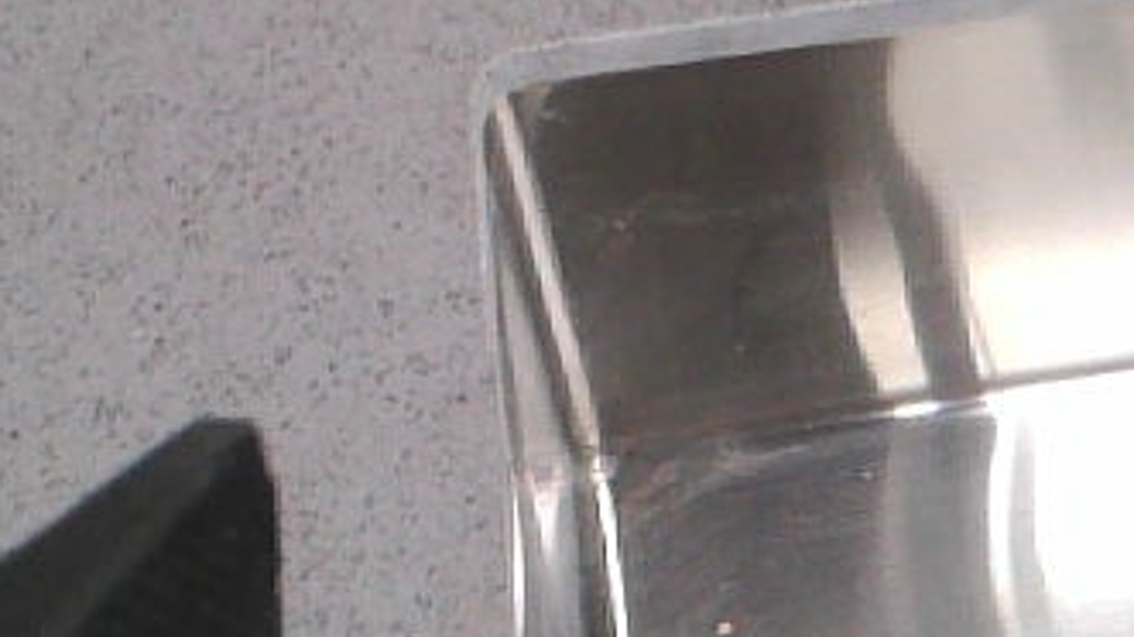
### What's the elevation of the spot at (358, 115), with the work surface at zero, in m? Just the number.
0.000

